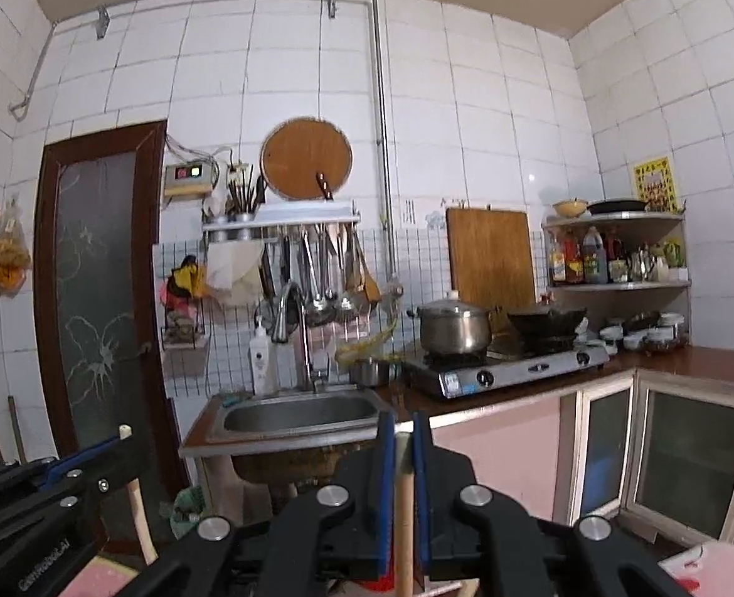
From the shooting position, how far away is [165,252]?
1.359 meters

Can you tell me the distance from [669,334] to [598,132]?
1.291m

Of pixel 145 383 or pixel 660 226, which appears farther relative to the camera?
pixel 660 226

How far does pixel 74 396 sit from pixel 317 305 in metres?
1.150

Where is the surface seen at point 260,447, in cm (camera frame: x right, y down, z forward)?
(-26.3, 35.5, 86.1)

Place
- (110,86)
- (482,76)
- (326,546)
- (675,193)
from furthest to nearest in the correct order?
(482,76) > (675,193) > (110,86) > (326,546)

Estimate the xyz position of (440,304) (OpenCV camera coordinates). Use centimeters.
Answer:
(24.2, 1.8, 125.9)

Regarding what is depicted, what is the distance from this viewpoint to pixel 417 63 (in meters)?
1.634

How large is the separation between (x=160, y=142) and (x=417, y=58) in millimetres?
1249

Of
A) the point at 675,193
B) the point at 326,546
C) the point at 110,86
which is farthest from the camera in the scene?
the point at 675,193

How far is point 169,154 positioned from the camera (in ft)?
4.464

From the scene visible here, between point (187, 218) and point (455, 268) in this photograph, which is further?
point (455, 268)

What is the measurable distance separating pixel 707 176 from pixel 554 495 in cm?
159.2

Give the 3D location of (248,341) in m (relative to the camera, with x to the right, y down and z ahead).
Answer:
(-0.457, 0.159, 1.430)

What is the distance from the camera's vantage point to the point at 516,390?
43.86 inches

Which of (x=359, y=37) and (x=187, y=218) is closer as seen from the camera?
(x=187, y=218)

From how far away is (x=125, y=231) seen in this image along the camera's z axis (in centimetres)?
133.5

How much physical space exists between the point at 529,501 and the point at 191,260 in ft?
4.829

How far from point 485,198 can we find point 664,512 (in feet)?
5.188

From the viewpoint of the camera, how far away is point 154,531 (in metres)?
1.308

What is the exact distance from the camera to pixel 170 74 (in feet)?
4.449

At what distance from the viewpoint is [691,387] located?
0.921 metres

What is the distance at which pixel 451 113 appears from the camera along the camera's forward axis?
1.668 m
